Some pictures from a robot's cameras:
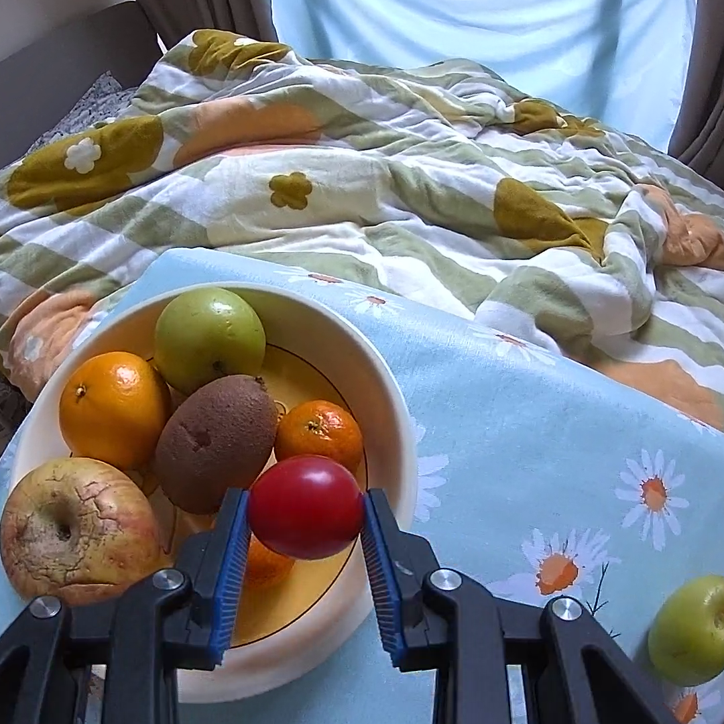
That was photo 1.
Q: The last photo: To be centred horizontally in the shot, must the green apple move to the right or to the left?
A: Right.
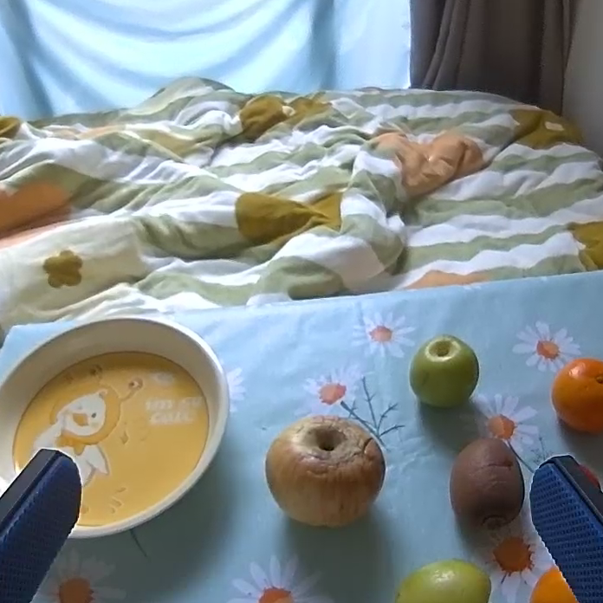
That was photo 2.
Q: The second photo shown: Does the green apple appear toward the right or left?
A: Right.
